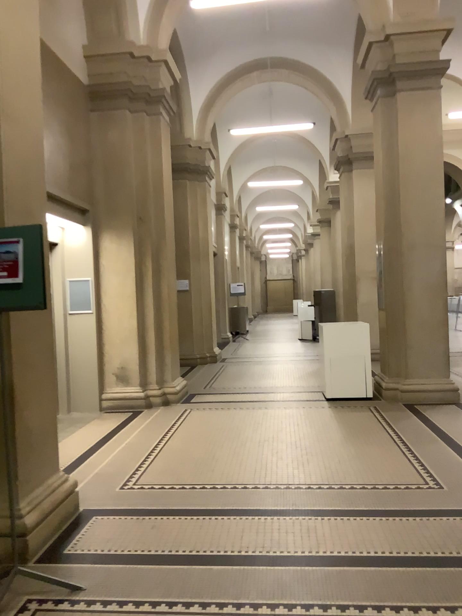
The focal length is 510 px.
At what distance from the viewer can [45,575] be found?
8.54 feet

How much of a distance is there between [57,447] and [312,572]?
1947 millimetres

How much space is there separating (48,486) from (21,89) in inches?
95.5

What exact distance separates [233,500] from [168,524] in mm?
531

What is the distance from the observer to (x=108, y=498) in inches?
145

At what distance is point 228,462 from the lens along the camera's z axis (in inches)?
170

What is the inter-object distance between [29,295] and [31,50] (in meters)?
1.64

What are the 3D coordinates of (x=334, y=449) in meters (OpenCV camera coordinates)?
(0.90, 1.26, 4.48)

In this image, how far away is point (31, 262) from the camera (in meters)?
2.40

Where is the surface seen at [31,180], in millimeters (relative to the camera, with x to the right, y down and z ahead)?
(-1217, -763, 3098)

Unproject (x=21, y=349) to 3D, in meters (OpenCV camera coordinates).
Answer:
(-1.23, 0.25, 2.98)

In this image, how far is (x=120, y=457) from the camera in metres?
4.56

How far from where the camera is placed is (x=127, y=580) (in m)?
2.62

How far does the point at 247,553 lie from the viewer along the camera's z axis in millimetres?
2836

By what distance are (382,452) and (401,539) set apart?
1.45 m

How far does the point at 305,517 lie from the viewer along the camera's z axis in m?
3.27

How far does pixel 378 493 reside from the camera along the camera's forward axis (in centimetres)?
358
